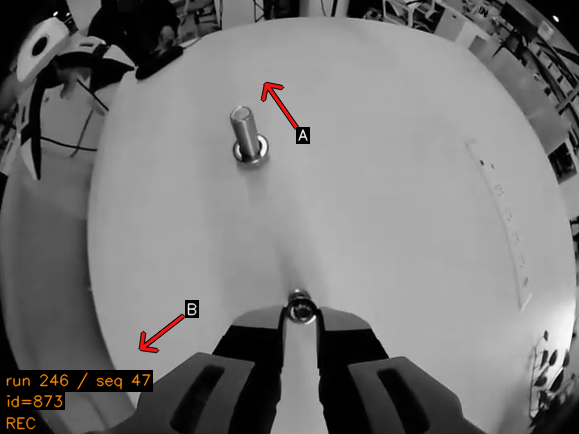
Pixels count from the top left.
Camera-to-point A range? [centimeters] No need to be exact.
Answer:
24 centimeters
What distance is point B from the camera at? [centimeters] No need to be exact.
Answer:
15 centimeters
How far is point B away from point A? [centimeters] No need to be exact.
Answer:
36 centimeters
